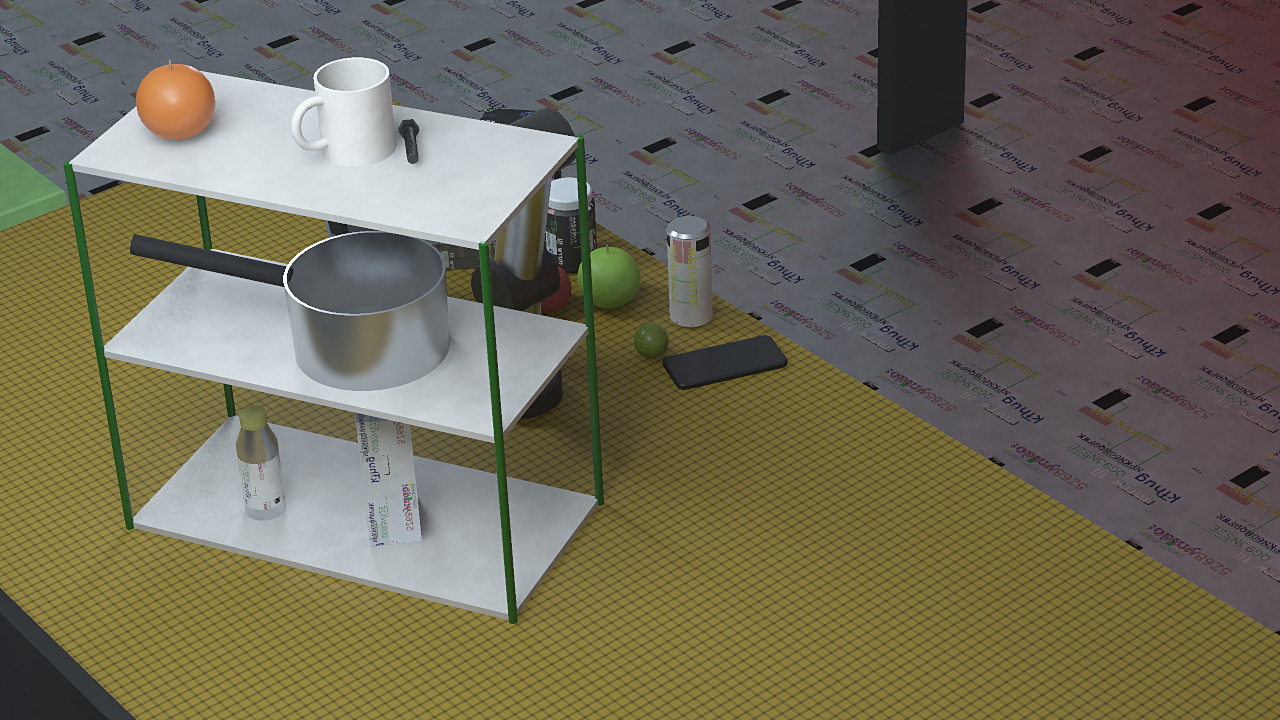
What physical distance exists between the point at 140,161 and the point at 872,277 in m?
2.222

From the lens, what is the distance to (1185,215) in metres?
5.003

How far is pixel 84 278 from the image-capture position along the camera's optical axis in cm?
291.6

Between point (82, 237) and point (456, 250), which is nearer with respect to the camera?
point (82, 237)

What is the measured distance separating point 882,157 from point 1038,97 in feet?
1.273

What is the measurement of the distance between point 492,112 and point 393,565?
2.480 feet

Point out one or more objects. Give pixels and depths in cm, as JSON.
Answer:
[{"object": "mug", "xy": [350, 113], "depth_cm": 278.3}, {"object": "bottle", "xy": [259, 466], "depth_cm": 304.8}]

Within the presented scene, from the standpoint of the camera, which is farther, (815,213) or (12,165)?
(815,213)

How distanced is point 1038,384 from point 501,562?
1.763m

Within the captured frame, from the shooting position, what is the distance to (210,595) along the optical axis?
299.1 cm

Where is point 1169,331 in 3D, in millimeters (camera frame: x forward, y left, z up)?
(4684, -896, 48)

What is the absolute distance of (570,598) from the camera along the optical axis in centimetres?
296.3

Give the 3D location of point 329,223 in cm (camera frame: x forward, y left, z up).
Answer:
(338.2, 37.9, 16.7)

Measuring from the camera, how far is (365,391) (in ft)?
9.462

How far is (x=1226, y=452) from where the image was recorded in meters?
4.384

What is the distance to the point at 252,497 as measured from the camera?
3072 millimetres

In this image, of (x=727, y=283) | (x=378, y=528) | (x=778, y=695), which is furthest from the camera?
(x=727, y=283)

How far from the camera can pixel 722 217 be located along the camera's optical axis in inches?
199.12
